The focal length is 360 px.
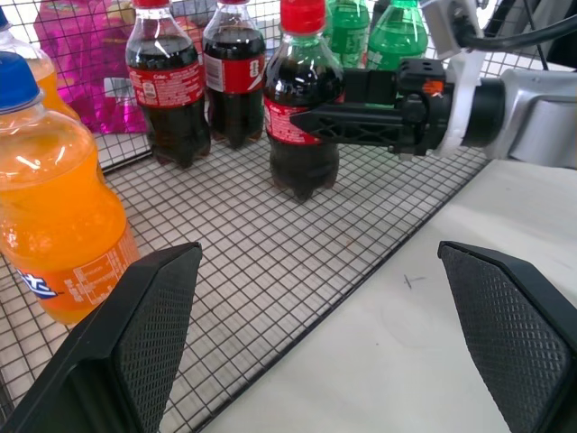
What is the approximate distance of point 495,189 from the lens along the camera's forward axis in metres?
0.35

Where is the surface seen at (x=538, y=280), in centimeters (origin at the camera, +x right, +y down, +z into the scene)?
(5.2, 1.3, 7.2)

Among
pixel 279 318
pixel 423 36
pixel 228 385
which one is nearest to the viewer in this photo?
pixel 228 385

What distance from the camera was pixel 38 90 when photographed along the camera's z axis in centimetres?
15.8

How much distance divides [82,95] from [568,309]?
1.498 ft

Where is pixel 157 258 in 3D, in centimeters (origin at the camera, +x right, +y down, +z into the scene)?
(-3.1, 1.0, 8.6)

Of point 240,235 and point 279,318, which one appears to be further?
point 240,235

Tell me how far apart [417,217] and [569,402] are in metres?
0.27

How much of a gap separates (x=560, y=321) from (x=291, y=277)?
0.700ft

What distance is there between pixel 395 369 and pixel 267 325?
0.09m

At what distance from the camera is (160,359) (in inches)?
2.89

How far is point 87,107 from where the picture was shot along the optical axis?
1.297ft

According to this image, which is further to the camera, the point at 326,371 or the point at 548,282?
the point at 326,371

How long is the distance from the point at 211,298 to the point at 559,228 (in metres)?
0.31

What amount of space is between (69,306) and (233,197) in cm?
16.7

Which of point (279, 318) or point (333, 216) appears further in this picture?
point (333, 216)

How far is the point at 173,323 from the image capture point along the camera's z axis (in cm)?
8.2

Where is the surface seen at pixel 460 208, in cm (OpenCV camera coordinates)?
(16.0, -0.9, 32.9)

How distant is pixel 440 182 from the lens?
0.36 meters

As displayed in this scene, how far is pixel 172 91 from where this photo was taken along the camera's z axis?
0.30 m

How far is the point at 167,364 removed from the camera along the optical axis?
0.252 feet

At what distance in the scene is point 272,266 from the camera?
0.906 feet

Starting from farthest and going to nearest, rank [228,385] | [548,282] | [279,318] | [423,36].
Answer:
[423,36] > [279,318] > [228,385] > [548,282]
